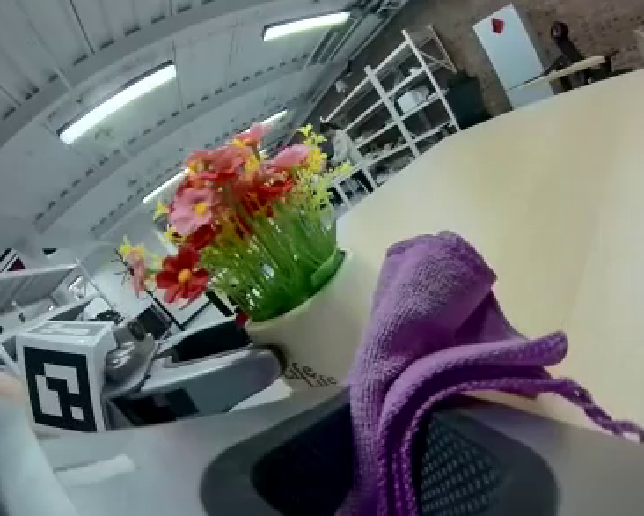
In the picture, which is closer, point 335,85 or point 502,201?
point 502,201

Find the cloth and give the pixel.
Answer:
(435, 342)

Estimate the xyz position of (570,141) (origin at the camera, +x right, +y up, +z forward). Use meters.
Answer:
(0.367, 0.183, 0.274)

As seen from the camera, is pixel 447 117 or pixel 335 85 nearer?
pixel 447 117

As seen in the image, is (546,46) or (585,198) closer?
(585,198)

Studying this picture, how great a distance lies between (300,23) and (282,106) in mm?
2901

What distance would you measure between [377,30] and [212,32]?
282.2 cm

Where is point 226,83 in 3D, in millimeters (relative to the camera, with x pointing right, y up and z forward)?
(-1569, 2631, 3713)

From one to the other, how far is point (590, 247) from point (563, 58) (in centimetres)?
229.4

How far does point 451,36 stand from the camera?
278.3 centimetres

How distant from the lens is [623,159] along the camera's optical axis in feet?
0.538

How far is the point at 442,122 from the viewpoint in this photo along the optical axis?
11.945ft

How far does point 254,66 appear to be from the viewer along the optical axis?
12.052 ft

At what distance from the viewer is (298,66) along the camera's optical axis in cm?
420.3

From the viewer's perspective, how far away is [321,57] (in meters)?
4.001

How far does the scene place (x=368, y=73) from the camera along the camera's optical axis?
11.976ft

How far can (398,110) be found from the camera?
3889 mm

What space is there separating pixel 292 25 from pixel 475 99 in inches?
89.29
